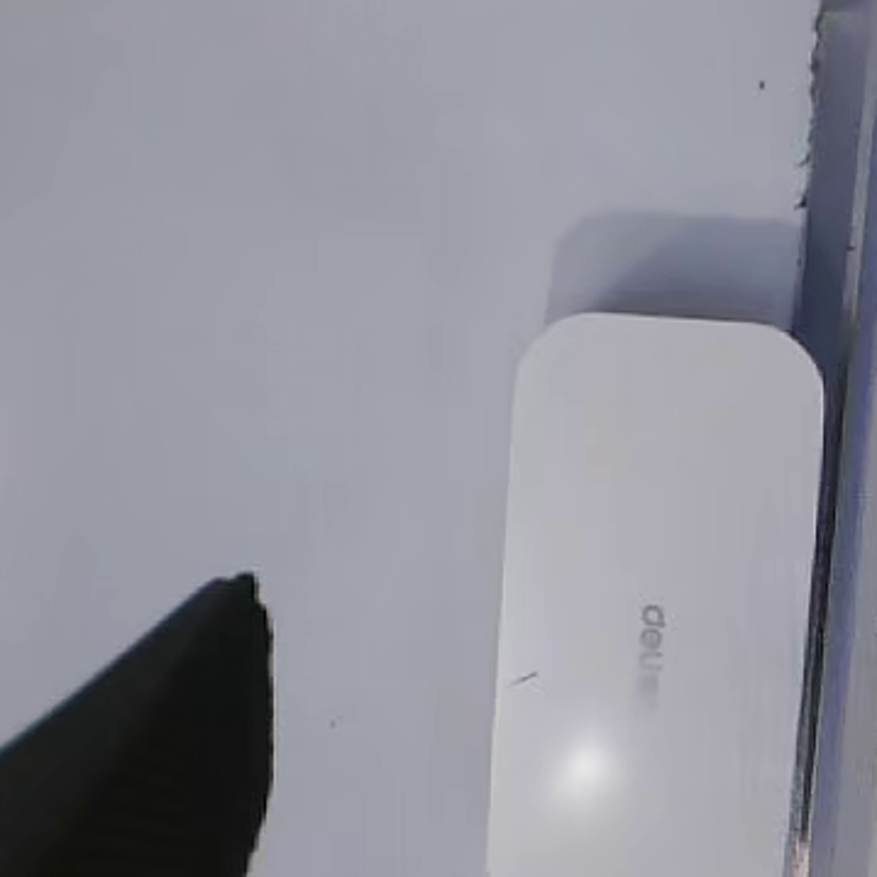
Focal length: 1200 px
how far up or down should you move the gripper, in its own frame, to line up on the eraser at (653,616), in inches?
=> down by 2.5 inches
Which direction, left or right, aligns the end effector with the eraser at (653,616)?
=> right
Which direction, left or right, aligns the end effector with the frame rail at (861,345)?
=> right
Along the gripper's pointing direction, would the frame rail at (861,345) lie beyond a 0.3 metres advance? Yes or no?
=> no
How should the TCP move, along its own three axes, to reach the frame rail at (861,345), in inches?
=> right by 2.5 inches, down by 0.9 inches, forward by 5.3 inches
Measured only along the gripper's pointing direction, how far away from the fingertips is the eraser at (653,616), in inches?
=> 3.8 inches
